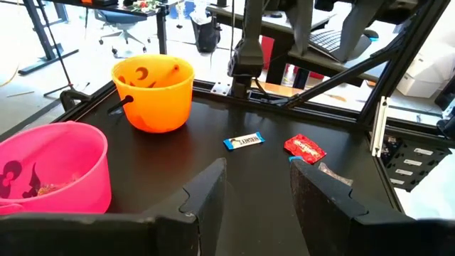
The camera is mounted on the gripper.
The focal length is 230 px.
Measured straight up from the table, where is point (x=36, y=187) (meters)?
0.03 metres.
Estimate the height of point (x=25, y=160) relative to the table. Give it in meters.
0.08 metres.
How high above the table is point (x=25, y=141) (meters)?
0.11 metres.
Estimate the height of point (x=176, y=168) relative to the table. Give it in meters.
0.00 metres.
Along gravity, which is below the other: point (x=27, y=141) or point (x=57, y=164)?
Point (x=57, y=164).
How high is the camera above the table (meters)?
0.36 metres.
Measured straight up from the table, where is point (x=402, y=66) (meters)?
0.18 metres.
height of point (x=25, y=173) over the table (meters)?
0.06 metres.
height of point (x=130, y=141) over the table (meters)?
0.00 metres.
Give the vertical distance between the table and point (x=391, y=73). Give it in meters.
0.16 metres.
